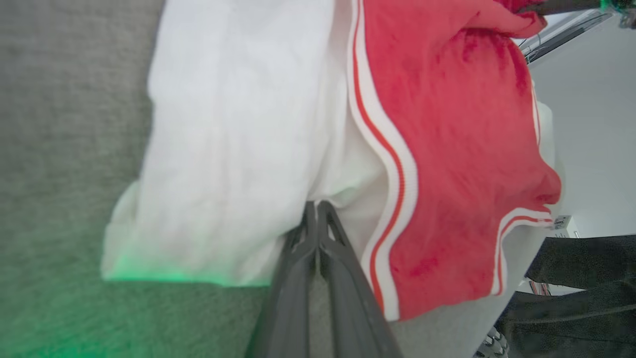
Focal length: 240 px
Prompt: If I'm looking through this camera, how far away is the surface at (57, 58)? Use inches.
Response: 2.3

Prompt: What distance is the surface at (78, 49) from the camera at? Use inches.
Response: 2.4

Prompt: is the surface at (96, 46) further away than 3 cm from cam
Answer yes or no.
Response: Yes

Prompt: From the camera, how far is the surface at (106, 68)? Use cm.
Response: 6.4

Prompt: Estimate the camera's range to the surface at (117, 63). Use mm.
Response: 66

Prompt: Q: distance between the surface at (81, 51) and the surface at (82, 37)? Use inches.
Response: 0.2

